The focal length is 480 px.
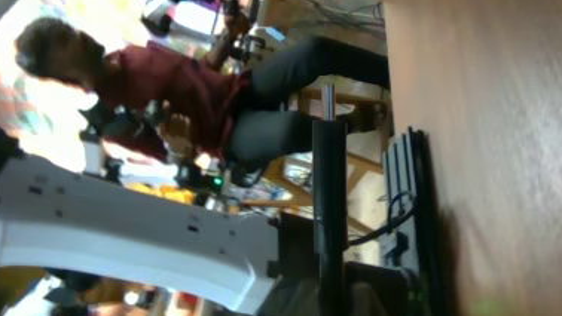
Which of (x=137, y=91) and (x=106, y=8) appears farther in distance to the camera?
(x=106, y=8)

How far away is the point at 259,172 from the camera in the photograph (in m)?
1.780

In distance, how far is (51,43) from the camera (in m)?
1.566

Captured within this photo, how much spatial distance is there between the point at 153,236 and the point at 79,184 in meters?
0.063

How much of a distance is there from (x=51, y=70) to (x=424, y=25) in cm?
134.3

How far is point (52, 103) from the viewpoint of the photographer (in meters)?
3.324

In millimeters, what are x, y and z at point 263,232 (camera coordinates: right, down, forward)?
(-12, 58, 392)

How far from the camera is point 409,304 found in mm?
417

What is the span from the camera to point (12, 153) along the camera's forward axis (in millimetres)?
354

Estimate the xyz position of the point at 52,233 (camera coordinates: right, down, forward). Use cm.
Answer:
(-14.6, 4.8, 33.8)

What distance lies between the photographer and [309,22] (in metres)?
2.251

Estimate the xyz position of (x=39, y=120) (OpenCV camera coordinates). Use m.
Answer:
(-1.610, -0.260, 3.470)

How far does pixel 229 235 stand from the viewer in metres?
0.380

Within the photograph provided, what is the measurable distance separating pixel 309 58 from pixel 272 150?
327mm

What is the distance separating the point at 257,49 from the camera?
2077 millimetres

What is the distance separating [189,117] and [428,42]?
1.259 metres

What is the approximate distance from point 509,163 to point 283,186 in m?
1.775

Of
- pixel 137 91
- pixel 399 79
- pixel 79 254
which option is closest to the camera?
pixel 79 254

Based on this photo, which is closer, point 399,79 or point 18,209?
point 18,209

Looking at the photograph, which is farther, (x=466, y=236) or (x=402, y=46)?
(x=402, y=46)

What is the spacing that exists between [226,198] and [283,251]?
1.450 metres

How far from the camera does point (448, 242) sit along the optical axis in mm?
444

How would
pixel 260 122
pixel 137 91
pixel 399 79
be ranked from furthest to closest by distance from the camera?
1. pixel 137 91
2. pixel 260 122
3. pixel 399 79
